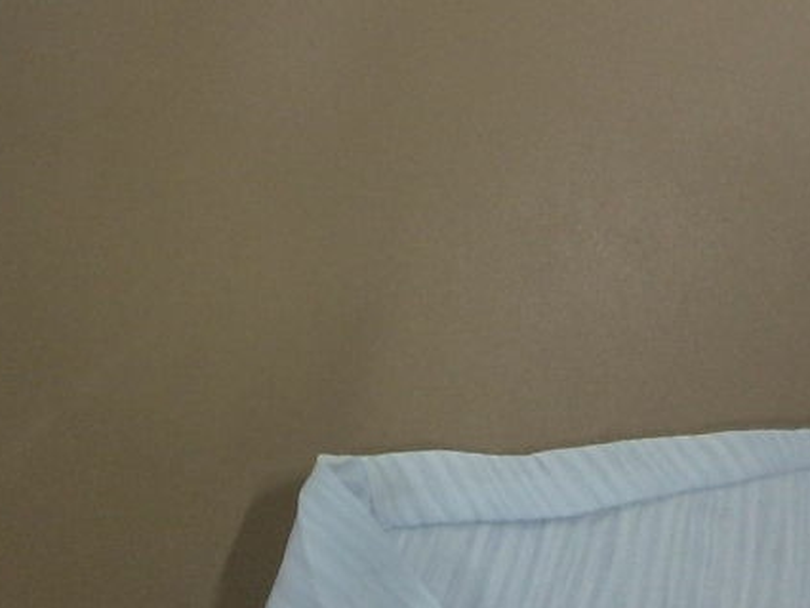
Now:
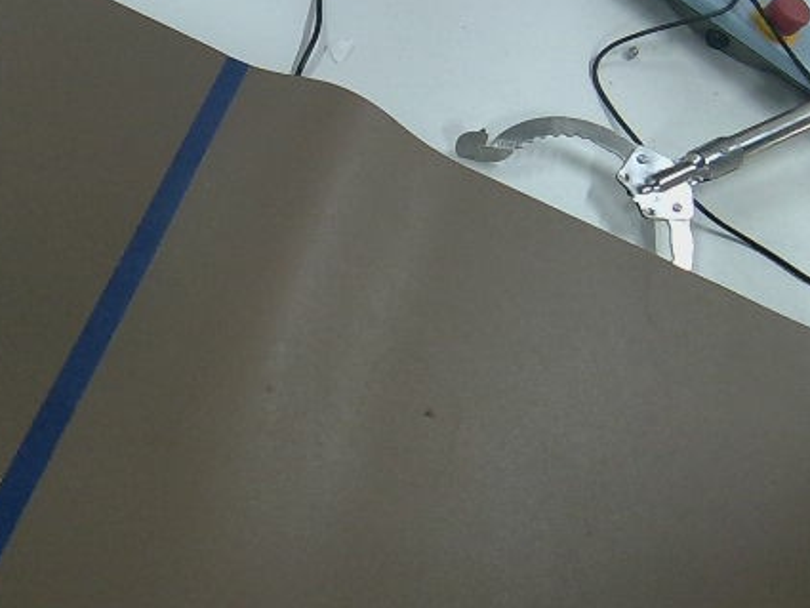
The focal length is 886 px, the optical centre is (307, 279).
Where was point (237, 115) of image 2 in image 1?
out of view
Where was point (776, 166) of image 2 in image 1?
out of view
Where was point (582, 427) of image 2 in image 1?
[671, 2]
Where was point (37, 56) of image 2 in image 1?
out of view
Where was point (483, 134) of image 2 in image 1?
out of view
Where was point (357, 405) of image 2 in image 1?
out of view
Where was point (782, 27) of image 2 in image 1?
out of view
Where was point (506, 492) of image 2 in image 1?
[577, 48]
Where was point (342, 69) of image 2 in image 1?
out of view
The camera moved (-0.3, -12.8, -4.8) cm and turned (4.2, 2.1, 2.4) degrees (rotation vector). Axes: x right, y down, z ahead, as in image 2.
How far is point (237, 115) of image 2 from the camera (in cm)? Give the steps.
Match in image 1: out of view, so can't triangulate
Depth ≈ 36.0 cm
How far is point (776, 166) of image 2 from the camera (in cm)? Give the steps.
Match in image 1: out of view, so can't triangulate
Depth ≈ 59.9 cm
